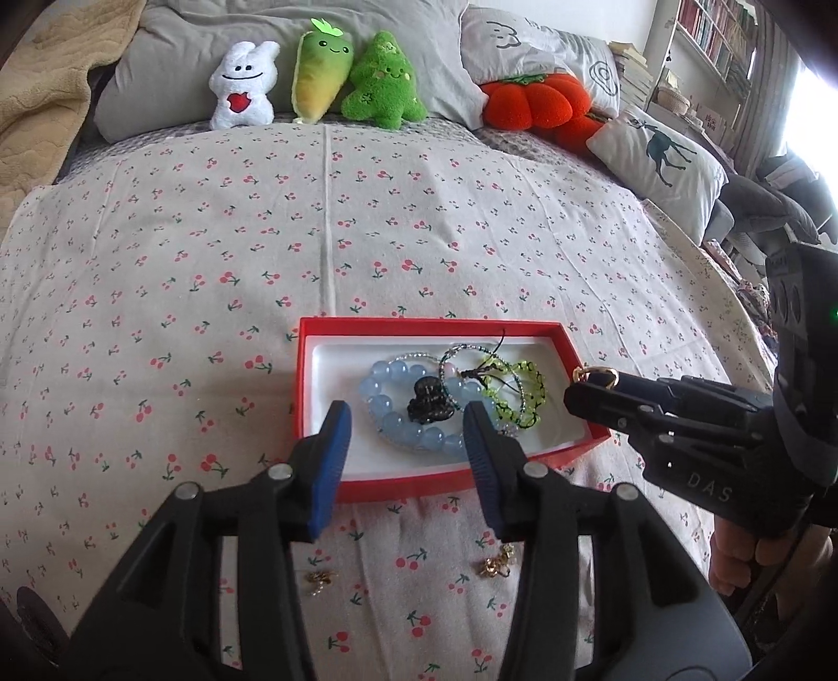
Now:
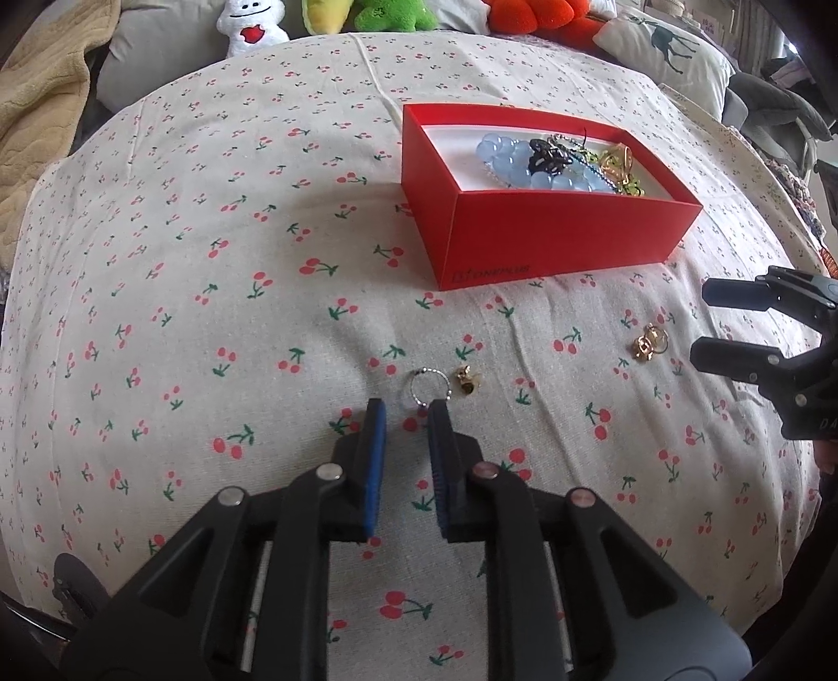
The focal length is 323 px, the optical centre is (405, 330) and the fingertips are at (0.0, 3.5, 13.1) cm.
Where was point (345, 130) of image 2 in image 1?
[271, 287]
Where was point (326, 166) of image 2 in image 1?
[242, 337]
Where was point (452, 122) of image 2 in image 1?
[351, 333]
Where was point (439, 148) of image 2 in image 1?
[322, 377]
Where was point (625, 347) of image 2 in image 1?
[472, 565]
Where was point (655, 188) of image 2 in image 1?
[557, 413]
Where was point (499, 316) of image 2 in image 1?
[349, 538]
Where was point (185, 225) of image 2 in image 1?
[122, 367]
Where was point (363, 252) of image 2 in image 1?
[250, 460]
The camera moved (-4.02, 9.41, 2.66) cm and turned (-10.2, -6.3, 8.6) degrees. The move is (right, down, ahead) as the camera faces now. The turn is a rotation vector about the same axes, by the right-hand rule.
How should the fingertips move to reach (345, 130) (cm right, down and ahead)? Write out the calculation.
In image 1: (271, 287)
Lens distortion: too large to triangulate
Depth ≈ 21.6 cm
Right of the camera ≈ -4.6 cm
Down from the camera ≈ -15.7 cm
Offset = (right, down, depth) - fingertips = (-4.6, -15.7, 21.6) - (0.0, 3.5, 13.1) = (-4.6, -19.2, 8.5) cm
Between the fingers? no
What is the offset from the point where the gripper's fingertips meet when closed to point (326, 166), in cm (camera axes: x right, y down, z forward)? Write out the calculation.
In image 1: (242, 337)
Lens distortion: too large to triangulate
Depth ≈ 19.4 cm
Right of the camera ≈ -5.3 cm
Down from the camera ≈ -11.1 cm
Offset = (right, down, depth) - fingertips = (-5.3, -11.1, 19.4) - (0.0, 3.5, 13.1) = (-5.3, -14.6, 6.3) cm
Between the fingers? no
